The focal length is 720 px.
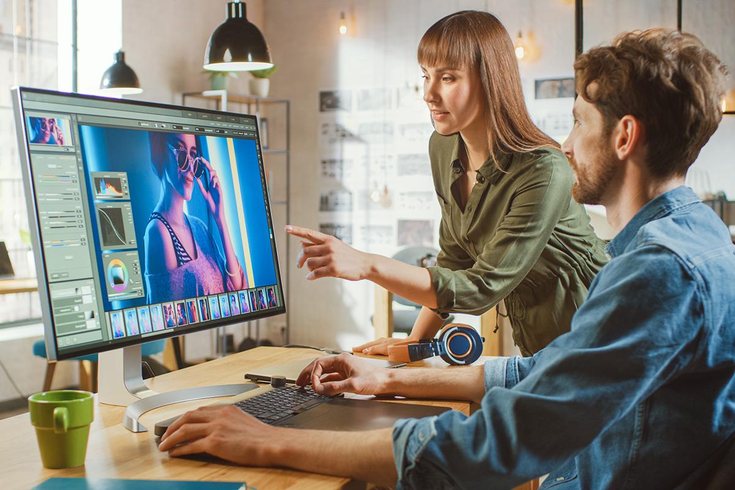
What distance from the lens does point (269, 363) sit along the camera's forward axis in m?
1.58

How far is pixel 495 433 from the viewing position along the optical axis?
787 mm

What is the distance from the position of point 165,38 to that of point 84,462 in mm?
4525

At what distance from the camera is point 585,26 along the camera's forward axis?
4.71 metres

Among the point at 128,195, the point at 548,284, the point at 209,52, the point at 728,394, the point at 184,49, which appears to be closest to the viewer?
the point at 728,394

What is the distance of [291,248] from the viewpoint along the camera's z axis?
19.1 ft

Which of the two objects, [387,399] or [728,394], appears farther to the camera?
[387,399]

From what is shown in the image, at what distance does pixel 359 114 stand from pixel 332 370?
4387 millimetres

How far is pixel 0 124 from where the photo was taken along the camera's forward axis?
4043mm

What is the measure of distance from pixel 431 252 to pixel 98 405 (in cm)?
370

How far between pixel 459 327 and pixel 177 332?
2.00 ft

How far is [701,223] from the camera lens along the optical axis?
0.89 m

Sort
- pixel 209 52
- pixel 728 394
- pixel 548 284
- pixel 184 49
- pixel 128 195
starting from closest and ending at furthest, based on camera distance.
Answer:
pixel 728 394 → pixel 128 195 → pixel 548 284 → pixel 209 52 → pixel 184 49

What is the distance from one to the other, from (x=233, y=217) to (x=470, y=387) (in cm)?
53

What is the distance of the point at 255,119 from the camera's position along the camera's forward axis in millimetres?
1404

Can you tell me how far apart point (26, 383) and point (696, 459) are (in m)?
4.09

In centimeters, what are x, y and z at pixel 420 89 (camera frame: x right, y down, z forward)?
(39, -114, 524)

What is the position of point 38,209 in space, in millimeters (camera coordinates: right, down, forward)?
(-452, -48, 983)

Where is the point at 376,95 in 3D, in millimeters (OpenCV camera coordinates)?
(72, -1135, 5449)

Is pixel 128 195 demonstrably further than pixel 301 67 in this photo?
No

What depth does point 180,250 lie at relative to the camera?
1205 mm

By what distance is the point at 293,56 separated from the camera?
5.80 metres

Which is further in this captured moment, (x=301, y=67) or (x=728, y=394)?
(x=301, y=67)
